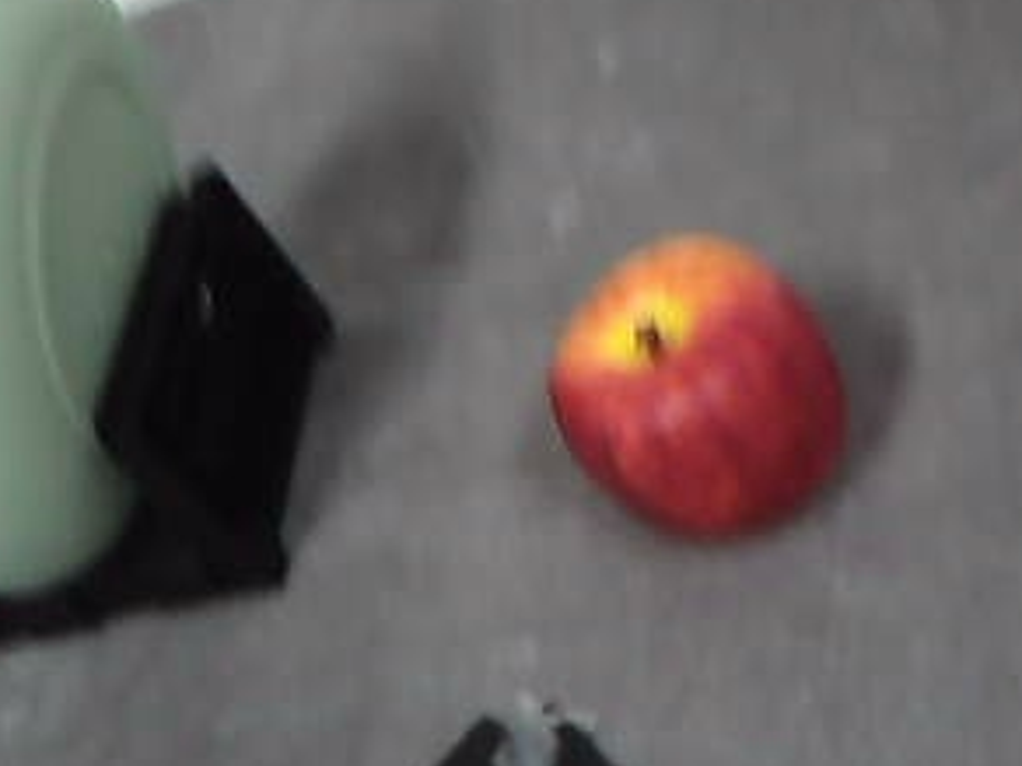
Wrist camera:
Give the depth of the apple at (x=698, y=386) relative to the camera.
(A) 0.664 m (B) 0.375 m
(B)
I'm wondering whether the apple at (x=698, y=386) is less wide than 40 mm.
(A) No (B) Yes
(A)
